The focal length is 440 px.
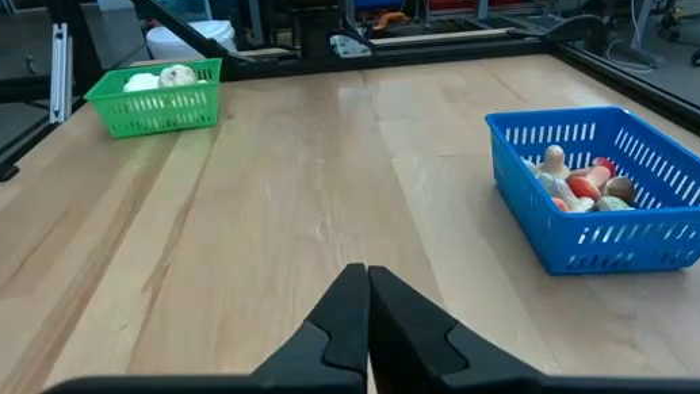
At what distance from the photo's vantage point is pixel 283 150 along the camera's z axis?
0.469 m

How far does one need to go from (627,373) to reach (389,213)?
0.619 ft

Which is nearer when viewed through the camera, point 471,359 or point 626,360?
point 471,359

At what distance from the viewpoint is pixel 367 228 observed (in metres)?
0.343

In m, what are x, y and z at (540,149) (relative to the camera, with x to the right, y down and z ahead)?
(0.162, -0.040, 0.381)

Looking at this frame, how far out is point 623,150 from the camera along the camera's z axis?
35.9 cm

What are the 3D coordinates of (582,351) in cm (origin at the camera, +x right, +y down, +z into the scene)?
(12.5, 8.4, 24.0)

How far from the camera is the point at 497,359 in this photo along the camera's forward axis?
64mm

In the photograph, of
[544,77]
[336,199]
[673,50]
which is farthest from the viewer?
[673,50]

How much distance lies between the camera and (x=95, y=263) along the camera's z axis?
32.1 centimetres

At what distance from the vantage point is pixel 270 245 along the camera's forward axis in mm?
330

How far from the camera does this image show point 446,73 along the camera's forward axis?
2.154 feet

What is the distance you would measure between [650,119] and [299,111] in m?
0.394

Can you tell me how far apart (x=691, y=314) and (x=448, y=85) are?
42.4 centimetres

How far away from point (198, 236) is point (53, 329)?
0.116 meters

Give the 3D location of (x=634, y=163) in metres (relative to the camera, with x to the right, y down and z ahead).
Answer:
(0.218, -0.026, 0.346)

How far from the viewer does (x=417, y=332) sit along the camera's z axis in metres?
0.071

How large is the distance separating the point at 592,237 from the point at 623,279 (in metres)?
0.049

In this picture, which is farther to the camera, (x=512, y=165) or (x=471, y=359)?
(x=512, y=165)

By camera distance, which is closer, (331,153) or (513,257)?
(513,257)

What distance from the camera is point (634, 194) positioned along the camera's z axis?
1.086ft

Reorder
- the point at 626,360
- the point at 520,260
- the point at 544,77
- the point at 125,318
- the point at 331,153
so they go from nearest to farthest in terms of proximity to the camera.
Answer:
the point at 626,360 < the point at 125,318 < the point at 520,260 < the point at 331,153 < the point at 544,77

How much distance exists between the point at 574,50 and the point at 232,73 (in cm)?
51.6
